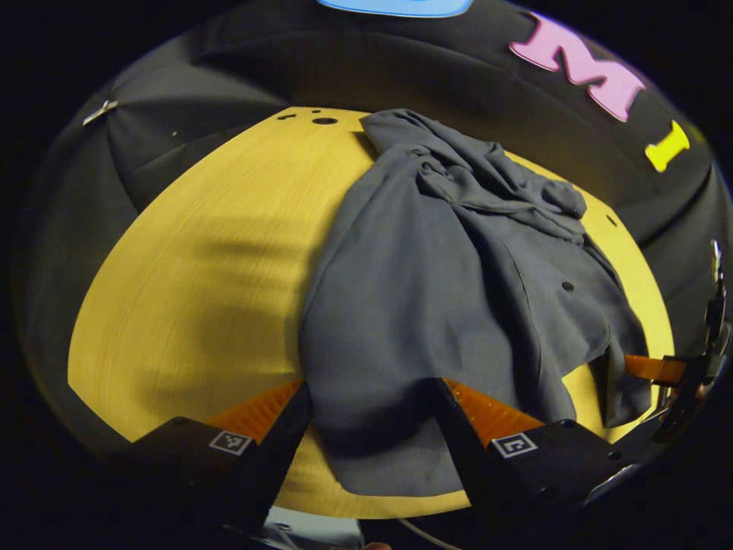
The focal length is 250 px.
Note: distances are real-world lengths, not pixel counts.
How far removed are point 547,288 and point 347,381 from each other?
0.192 metres

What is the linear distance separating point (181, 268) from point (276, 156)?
0.227 metres

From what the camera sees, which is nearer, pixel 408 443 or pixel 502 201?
pixel 408 443

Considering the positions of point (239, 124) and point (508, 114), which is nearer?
point (508, 114)

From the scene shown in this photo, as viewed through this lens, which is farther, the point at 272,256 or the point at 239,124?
the point at 239,124

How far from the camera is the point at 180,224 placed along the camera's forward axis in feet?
0.648

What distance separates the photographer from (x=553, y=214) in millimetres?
256

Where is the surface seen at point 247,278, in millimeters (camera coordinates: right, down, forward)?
(-92, 3, 173)

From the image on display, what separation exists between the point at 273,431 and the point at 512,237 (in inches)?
11.39

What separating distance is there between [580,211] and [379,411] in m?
0.426

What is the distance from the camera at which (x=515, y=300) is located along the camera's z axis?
0.160 m

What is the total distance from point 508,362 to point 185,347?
230 mm

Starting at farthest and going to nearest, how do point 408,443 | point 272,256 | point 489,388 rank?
point 272,256
point 489,388
point 408,443

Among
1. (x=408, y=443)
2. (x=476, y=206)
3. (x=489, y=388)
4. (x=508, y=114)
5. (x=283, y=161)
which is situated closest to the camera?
(x=408, y=443)

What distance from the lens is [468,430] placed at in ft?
0.251

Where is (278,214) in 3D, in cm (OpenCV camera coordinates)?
(-8.6, -6.7, 22.1)

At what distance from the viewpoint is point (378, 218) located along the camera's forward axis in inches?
7.93

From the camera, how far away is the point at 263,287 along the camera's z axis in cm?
17.0

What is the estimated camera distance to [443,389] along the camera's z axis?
0.116 meters

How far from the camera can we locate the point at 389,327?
0.496 feet

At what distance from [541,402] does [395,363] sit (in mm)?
114

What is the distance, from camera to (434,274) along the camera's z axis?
0.593 feet

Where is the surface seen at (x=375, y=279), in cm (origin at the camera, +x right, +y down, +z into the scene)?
(0.6, 0.4, 17.0)
